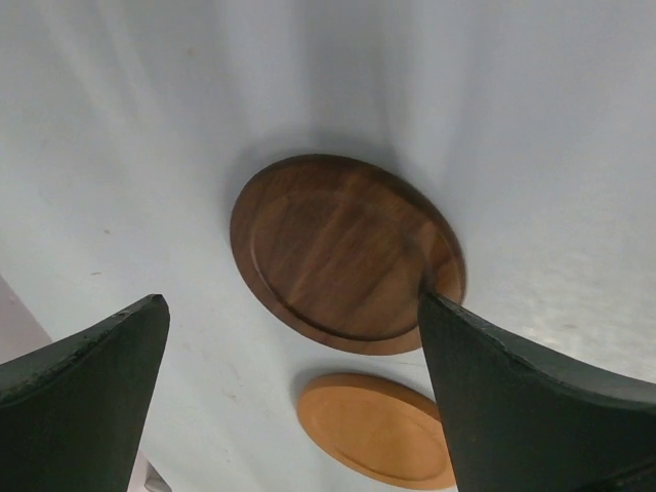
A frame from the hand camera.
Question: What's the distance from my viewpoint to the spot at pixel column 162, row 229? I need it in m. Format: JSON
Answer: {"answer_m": 0.197}

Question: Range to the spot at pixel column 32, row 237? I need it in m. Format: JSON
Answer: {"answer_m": 0.245}

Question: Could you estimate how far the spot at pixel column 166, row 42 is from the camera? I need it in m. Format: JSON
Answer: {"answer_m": 0.137}

